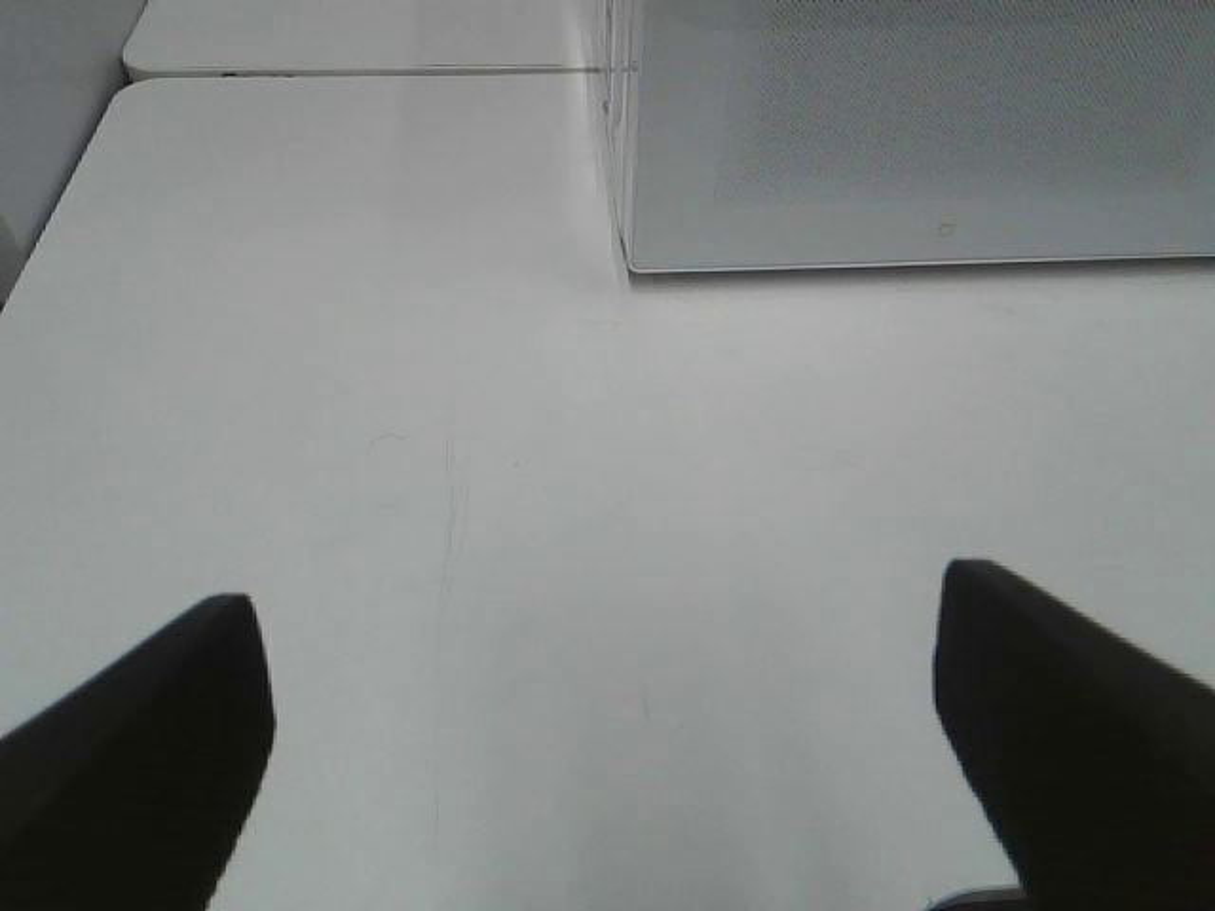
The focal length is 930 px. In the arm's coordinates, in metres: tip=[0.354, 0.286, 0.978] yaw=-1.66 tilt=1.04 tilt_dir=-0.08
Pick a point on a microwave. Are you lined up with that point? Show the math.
Microwave: pixel (786, 133)
Going straight down, the gripper lands: below the image
Offset right in the image ~ 0.091 m
Offset up in the image ~ 0.345 m
Image right, in the arm's axes = (cos(yaw), sin(yaw)) = (cos(-1.66), sin(-1.66)) = (-0.089, -0.996)
Image up, in the arm's axes = (-sin(yaw), cos(yaw)) = (0.996, -0.089)
Move = offset right * image right + offset up * image up = 0.091 * (-0.089, -0.996) + 0.345 * (0.996, -0.089) = (0.336, -0.121) m
Target = tip + move = (0.354, 0.286) + (0.336, -0.121) = (0.690, 0.165) m
Length of the move = sqrt(0.336**2 + (-0.121)**2) = 0.357 m
Lined up (within 0.02 m)? 0.357 >= 0.02, so no
